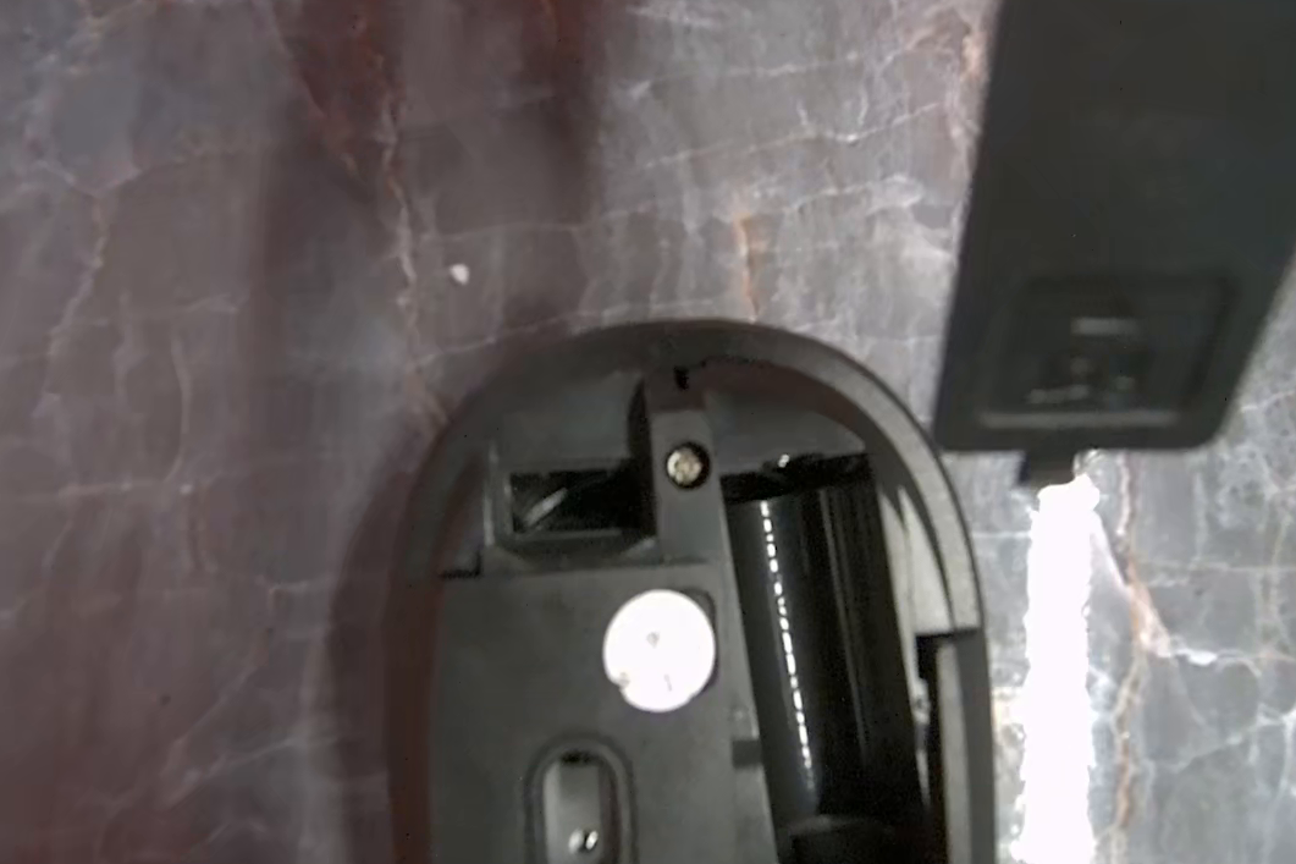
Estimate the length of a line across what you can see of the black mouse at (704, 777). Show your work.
True size: about 5.6 cm
Edges: (391, 777), (992, 777)
Apparent size = 992 - 391 = 601 px
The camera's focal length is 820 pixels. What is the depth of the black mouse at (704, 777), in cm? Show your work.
Depth = focal length * true size / apparent size = 820 * 5.6 / 601 = 7.6 cm
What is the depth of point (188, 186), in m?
0.117
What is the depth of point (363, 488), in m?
0.112
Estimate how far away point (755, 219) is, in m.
0.120
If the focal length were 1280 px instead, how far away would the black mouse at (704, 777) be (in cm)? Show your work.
Depth = focal length * true size / apparent size = 1280 * 5.6 / 601 = 11.9 cm
